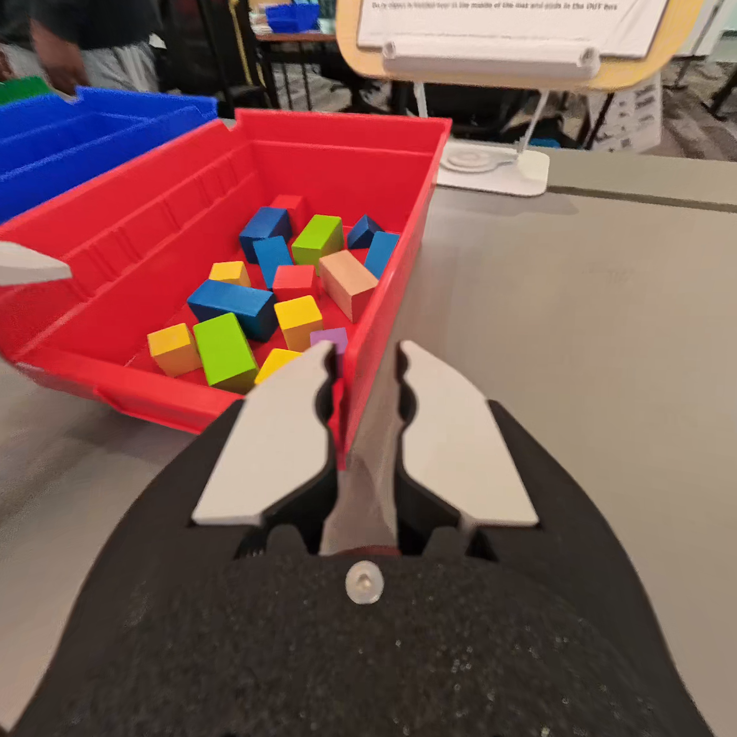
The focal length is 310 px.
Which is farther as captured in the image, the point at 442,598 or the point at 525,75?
the point at 525,75

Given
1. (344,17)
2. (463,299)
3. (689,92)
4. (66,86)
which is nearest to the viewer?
(463,299)

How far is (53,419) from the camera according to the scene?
0.689 ft

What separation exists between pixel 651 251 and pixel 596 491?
0.952ft

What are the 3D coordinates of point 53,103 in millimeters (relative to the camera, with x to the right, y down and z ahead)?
(-372, -314, 366)

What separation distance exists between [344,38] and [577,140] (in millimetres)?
2344

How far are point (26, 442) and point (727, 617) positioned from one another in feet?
1.281

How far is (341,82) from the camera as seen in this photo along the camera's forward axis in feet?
7.684

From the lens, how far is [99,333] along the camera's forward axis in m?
0.211

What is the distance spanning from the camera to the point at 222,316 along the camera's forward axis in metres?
0.222

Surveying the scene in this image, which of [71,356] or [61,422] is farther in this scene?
[61,422]

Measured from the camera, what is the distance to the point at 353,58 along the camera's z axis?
355mm

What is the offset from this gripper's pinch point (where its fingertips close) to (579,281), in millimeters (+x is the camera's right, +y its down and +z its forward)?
(200, -72, 148)

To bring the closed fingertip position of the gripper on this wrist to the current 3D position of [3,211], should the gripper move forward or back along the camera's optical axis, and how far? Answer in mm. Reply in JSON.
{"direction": "forward", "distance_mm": 71}

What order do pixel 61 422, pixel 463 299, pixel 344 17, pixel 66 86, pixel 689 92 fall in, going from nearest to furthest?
pixel 61 422 < pixel 463 299 < pixel 344 17 < pixel 66 86 < pixel 689 92

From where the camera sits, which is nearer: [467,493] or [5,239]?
[467,493]

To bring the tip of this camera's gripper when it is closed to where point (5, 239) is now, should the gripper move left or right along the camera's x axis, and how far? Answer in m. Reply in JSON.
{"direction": "left", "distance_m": 0.193}

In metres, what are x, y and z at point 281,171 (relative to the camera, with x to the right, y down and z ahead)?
(-0.093, -0.212, 0.333)

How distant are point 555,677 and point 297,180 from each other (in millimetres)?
397

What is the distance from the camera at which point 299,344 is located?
229mm

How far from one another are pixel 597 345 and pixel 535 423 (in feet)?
0.317

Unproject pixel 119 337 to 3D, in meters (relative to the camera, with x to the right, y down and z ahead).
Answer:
(-0.180, -0.022, 0.224)

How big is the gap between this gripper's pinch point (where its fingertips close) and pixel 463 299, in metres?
0.169

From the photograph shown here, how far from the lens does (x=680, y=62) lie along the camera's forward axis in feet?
13.640

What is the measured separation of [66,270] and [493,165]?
510mm

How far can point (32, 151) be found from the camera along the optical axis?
1.174 ft

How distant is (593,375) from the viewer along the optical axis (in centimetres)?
22.2
